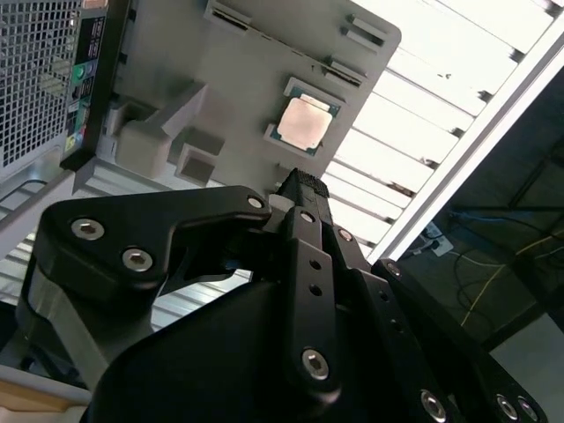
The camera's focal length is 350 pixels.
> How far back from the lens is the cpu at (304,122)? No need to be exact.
33 centimetres
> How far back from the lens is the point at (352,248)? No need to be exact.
12 centimetres
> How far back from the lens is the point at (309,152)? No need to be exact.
35 centimetres
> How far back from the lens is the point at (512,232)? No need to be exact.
133 centimetres
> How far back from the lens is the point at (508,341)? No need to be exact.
164 centimetres
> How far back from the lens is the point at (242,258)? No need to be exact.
11 centimetres
